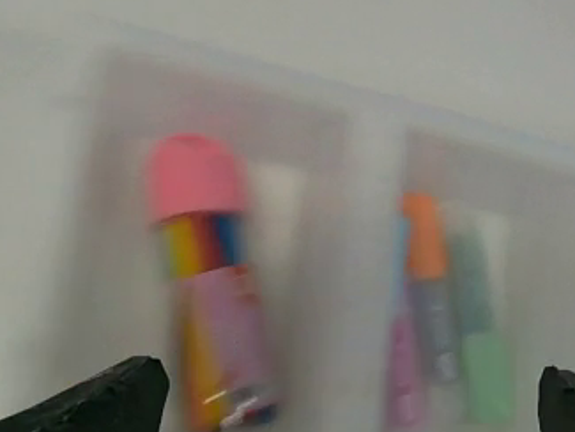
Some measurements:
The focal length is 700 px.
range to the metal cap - Can't see any metal cap.
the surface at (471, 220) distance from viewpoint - 378 millimetres.
